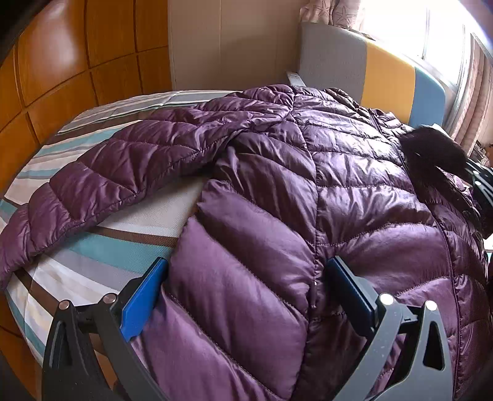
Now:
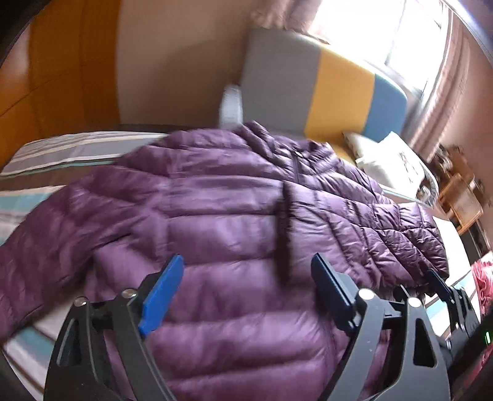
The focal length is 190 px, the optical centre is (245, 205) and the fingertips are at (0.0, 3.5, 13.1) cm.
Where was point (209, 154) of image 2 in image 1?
[312, 99]
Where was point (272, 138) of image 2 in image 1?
[352, 99]
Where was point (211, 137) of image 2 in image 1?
[309, 91]
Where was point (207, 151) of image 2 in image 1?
[310, 97]
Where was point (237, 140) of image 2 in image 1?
[328, 95]
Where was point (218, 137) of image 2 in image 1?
[314, 92]
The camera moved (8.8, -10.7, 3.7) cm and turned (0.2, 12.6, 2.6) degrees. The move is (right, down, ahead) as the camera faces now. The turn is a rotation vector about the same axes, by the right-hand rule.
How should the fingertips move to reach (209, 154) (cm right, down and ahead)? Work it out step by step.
Match in image 1: (312, 99)
Lens distortion: too large to triangulate
Estimated depth ≈ 23.7 cm
Right of the camera ≈ -4.7 cm
Down from the camera ≈ -6.6 cm
Offset = (right, down, depth) − fingertips = (-4.7, -6.6, 23.7) − (0.0, 3.5, 13.1) = (-4.7, -10.1, 10.6) cm
Would closing now pinch that exact spot? no
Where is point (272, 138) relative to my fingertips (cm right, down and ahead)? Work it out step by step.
Match in image 1: (352, 99)
Lens distortion: too large to triangulate
Estimated depth ≈ 28.2 cm
Right of the camera ≈ 4.2 cm
Down from the camera ≈ -10.4 cm
Offset = (right, down, depth) − fingertips = (4.2, -10.4, 28.2) − (0.0, 3.5, 13.1) = (4.2, -13.9, 15.1) cm
Would closing now pinch that exact spot? no
